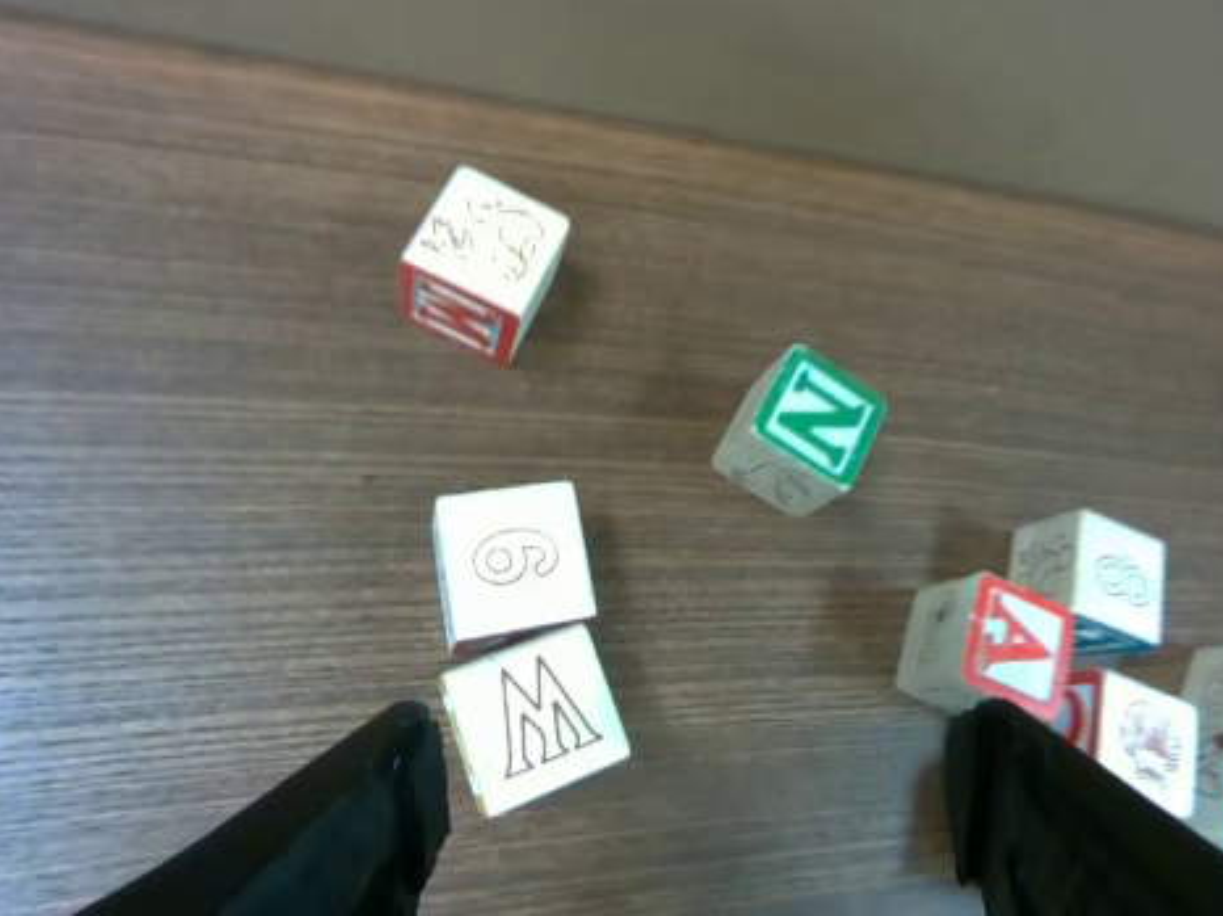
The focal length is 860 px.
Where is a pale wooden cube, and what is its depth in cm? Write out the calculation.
Pixel: (531, 704)
Edge pixels: (461, 746), (609, 691)
Span in pixels = √((609 − 461)² + (746 − 691)²) = 158 px
Physical span ≈ 3.1 cm
Depth = focal length × physical span ÷ span in pixels = 860 × 3.1 ÷ 158 = 16.9 cm
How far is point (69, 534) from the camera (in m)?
0.183
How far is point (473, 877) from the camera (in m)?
0.186
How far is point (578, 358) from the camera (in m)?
0.234
